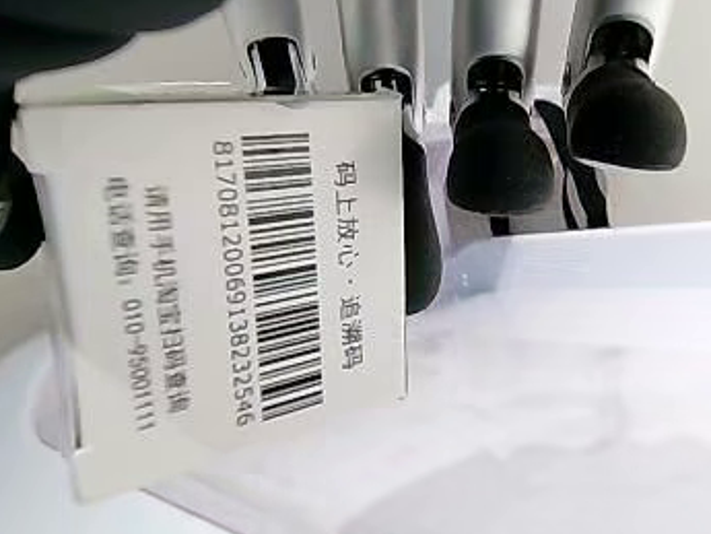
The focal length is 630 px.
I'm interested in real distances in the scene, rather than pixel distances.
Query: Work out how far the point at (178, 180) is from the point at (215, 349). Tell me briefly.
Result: Looks like 2 centimetres.
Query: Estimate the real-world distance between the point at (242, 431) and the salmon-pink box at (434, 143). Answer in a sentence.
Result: I can't tell, because I don't see any salmon-pink box.
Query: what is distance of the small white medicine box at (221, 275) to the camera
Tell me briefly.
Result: Depth: 8 centimetres.
